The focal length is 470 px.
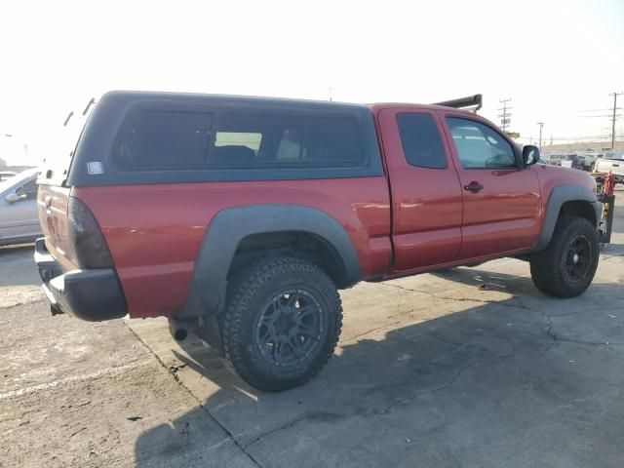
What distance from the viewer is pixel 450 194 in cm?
399

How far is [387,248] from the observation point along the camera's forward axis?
12.0 ft

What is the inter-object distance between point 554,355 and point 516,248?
127 centimetres

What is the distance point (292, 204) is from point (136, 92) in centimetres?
116

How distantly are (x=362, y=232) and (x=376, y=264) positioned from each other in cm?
33

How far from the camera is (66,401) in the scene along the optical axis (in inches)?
123

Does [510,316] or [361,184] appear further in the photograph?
[510,316]

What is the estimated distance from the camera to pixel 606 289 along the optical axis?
18.4ft

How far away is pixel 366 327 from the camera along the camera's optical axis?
14.8 feet

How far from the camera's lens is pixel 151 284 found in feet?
8.95

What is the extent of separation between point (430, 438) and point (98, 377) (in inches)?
94.7

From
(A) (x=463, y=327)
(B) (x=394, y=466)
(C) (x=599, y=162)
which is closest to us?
(B) (x=394, y=466)

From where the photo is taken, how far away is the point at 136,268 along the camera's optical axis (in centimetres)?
268

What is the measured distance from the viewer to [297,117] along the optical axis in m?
3.33

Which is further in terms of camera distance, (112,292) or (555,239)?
(555,239)

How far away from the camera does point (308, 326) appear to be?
333cm

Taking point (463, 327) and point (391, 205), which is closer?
point (391, 205)

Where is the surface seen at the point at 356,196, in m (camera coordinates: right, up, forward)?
(0.33, 0.28, 3.43)

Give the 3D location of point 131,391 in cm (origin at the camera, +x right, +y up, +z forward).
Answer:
(-126, -110, 327)

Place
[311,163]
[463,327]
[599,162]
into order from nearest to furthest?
[311,163]
[463,327]
[599,162]

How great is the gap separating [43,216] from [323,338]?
2209 mm

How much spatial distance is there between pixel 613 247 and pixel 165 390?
26.8ft

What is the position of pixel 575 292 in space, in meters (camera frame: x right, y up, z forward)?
(2.93, -0.65, 5.20)
